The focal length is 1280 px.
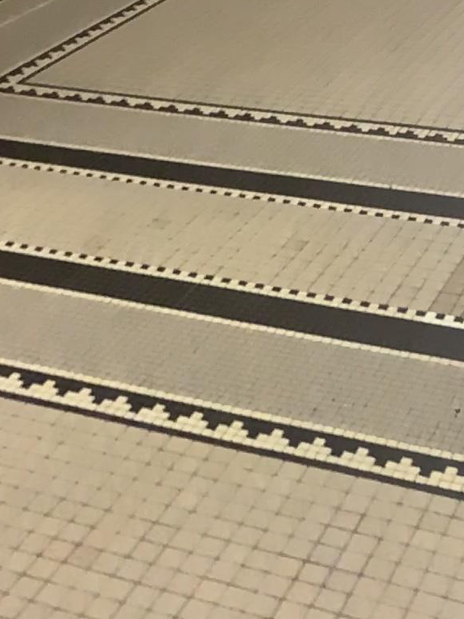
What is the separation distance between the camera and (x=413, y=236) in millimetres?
2877

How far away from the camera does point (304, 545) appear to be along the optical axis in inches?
78.0

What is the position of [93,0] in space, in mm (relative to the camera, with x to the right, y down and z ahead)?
(-510, -1136, 4699)

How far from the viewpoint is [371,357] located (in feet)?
8.00

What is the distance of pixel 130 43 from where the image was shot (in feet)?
14.0

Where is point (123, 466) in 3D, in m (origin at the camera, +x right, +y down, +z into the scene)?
(-0.18, 0.26, 2.19)

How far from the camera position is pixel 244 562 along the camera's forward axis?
1.96 m

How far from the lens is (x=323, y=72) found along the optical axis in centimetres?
393

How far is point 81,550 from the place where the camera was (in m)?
2.01

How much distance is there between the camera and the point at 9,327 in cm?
263

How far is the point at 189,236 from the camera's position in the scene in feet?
9.69
